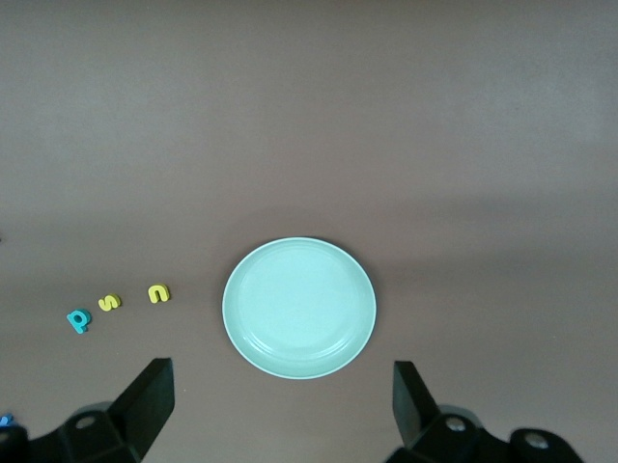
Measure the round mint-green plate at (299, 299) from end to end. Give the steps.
Physical size: about 19.9 cm
Edges: (223, 308), (376, 308)
Size in pixels = 376 - 223 = 153 px
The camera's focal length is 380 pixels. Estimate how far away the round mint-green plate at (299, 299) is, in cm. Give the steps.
Distance from the camera = focal length * physical size / size in pixels = 380 * 19.9 / 153 = 49.4 cm
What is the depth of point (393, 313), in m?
0.508
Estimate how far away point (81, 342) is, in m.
0.522
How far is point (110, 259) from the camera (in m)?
0.495
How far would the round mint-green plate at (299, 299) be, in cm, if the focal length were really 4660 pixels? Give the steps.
Distance from the camera = focal length * physical size / size in pixels = 4660 * 19.9 / 153 = 606.1 cm
